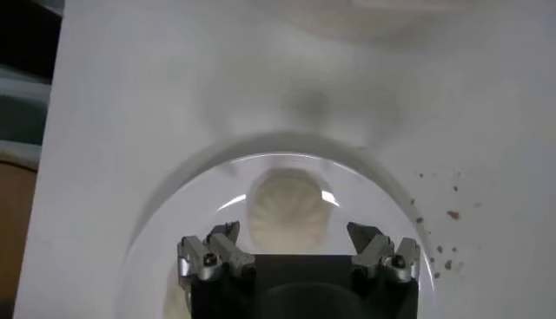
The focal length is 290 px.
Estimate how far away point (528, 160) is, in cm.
32.5
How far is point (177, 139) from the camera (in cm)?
29.8
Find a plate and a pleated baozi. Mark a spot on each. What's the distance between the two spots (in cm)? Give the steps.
Plate: pixel (157, 243), depth ≈ 27.7 cm
Pleated baozi: pixel (287, 209), depth ≈ 29.4 cm
Offset across the image ≈ 13.0 cm
Depth offset = 29.4 - 27.7 = 1.7 cm
Straight-line distance = sqrt(offset across the image^2 + depth offset^2) = sqrt(13.0^2 + 1.7^2) = 13.1 cm
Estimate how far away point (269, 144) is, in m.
0.306
